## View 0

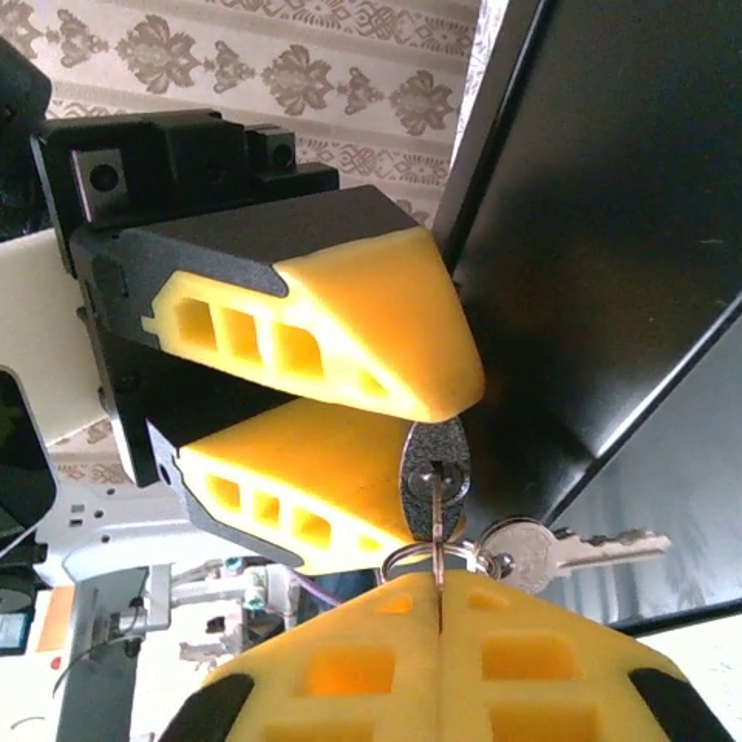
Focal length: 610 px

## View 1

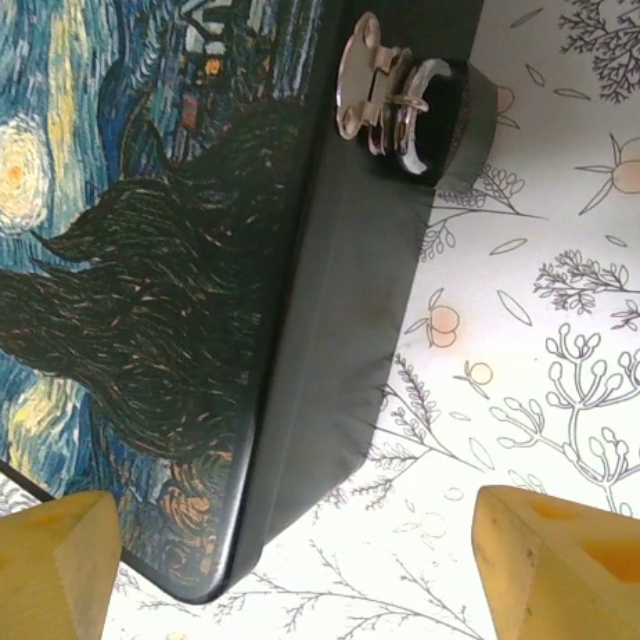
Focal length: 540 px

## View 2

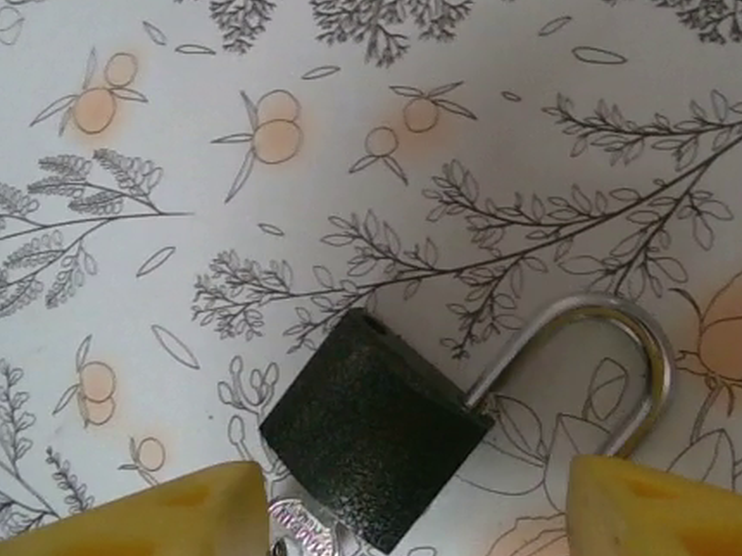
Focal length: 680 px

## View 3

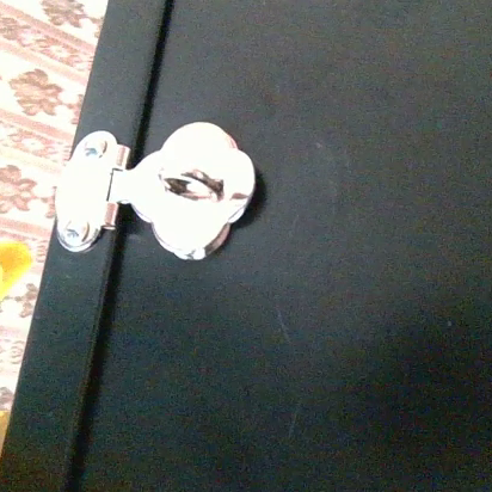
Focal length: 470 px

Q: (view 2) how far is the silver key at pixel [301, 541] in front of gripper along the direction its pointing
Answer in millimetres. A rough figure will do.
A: 22
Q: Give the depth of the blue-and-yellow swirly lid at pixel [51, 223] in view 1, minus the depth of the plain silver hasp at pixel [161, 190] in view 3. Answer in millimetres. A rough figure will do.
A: 63
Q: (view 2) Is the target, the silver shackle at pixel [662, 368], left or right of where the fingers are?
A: right
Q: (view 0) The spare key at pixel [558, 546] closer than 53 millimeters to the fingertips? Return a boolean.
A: true
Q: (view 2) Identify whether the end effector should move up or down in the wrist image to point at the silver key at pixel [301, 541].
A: down
